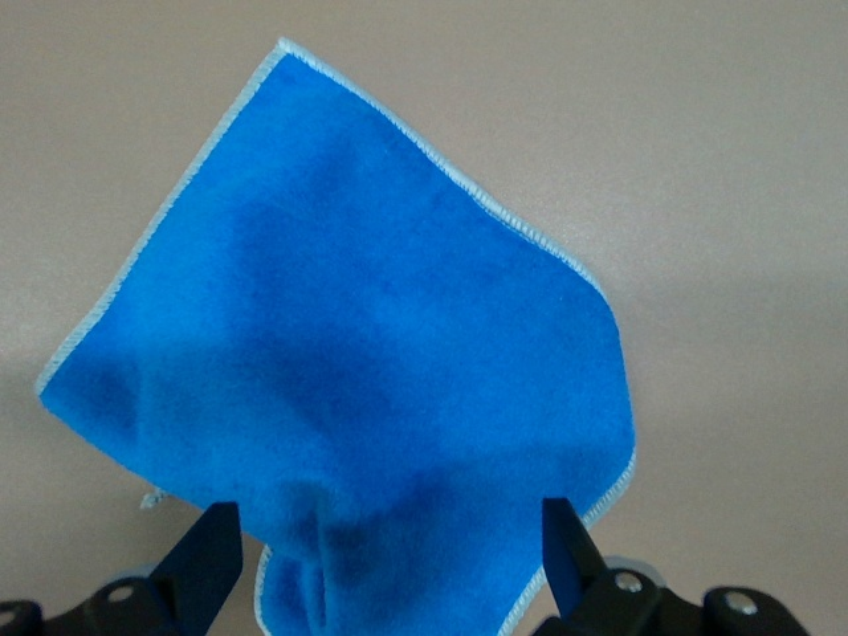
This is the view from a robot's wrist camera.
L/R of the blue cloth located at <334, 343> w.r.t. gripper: left
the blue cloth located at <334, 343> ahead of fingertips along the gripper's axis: 0.043 m
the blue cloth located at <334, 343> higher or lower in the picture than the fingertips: higher
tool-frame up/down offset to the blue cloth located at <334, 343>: up: 0.046 m
